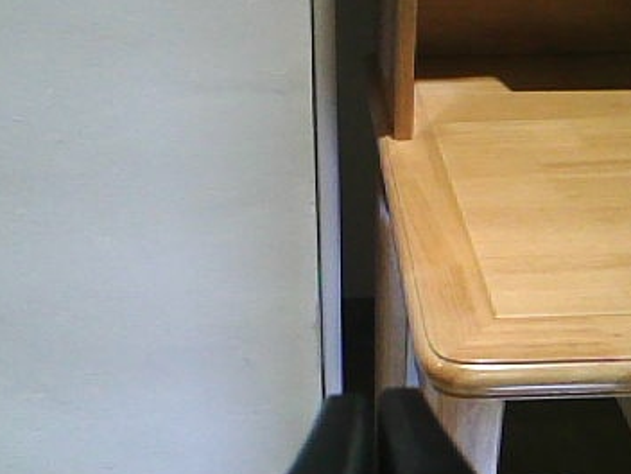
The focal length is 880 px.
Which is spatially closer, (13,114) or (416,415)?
(416,415)

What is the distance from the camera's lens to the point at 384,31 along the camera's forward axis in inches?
28.83

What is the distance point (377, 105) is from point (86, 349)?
1.117 feet

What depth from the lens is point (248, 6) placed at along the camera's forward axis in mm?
666

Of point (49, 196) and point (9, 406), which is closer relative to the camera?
point (49, 196)

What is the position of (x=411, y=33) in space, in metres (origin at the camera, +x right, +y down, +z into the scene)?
(0.074, -0.157, 0.680)

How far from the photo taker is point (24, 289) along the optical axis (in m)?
0.786

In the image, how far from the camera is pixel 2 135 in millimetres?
716

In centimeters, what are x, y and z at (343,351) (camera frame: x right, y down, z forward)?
(2.7, 11.0, 85.3)

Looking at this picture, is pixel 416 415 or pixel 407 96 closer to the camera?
pixel 416 415

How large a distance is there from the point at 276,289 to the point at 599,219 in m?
0.304

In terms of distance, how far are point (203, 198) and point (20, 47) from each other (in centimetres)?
18.0

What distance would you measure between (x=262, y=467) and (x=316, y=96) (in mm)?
388

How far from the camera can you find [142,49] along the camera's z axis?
68.2 cm

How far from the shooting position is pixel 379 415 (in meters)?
0.109

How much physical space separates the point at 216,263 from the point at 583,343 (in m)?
0.381

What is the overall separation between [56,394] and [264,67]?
0.372m

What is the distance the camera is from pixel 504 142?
0.716m

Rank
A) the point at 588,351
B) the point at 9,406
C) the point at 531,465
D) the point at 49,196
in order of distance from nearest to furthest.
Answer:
the point at 588,351, the point at 49,196, the point at 9,406, the point at 531,465

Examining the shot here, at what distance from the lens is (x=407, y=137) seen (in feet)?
2.393

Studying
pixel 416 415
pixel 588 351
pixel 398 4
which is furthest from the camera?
pixel 398 4

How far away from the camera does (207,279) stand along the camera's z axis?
2.565ft

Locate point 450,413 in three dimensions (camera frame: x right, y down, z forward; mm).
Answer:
(75, 98, 491)
